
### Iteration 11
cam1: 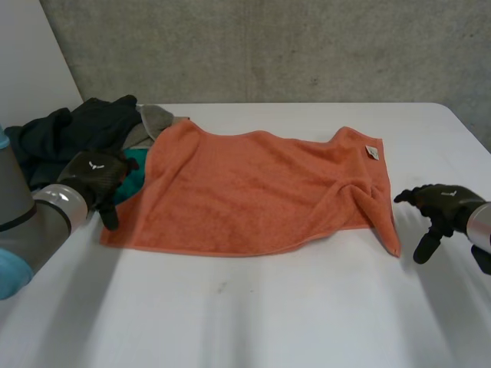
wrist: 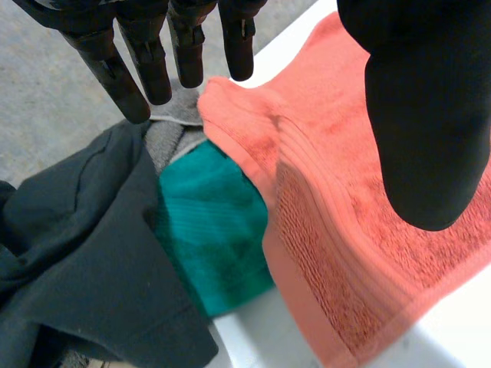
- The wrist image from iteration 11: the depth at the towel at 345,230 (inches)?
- 8 inches
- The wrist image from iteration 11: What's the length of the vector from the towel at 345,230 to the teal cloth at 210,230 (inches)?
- 5 inches

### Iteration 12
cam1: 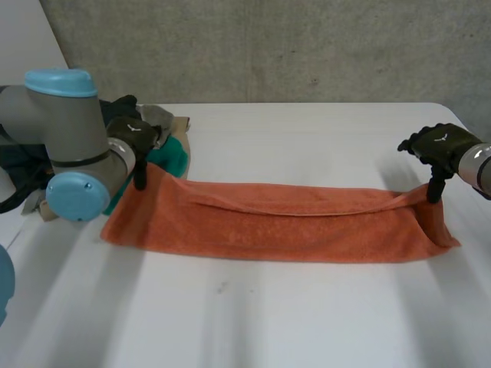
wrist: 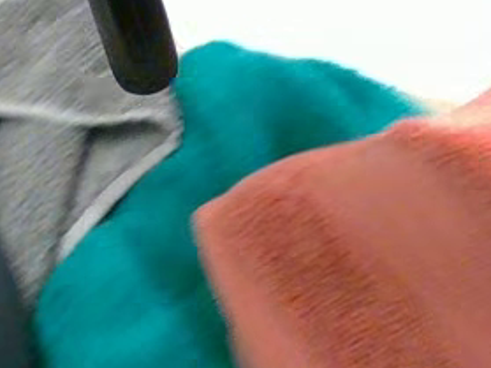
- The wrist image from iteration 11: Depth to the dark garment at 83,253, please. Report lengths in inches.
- 7 inches
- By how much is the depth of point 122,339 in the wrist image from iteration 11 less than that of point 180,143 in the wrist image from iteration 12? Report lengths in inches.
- 5 inches
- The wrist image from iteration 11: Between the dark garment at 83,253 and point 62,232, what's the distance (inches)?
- 3 inches
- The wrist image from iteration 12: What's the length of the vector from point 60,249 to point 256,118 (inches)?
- 4 inches
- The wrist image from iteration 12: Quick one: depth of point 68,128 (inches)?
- 11 inches
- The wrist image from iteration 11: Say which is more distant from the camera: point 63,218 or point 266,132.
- point 266,132
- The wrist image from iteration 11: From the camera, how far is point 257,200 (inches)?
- 11 inches
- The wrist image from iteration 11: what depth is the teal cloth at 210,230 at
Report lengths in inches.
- 11 inches
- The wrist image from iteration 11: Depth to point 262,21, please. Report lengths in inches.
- 26 inches
